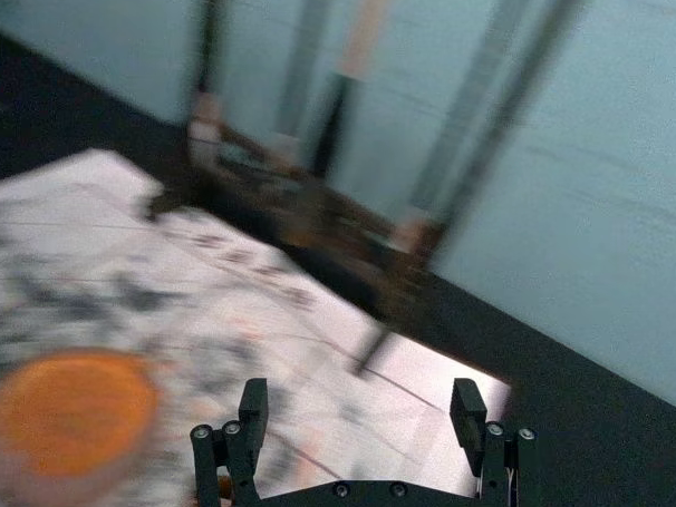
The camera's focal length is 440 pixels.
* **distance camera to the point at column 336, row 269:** 0.43m
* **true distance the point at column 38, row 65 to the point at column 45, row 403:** 0.54m
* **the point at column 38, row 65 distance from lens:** 0.60m
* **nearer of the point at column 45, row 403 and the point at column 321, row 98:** The point at column 45, row 403
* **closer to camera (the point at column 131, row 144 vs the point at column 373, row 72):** The point at column 373, row 72
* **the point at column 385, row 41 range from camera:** 0.40m
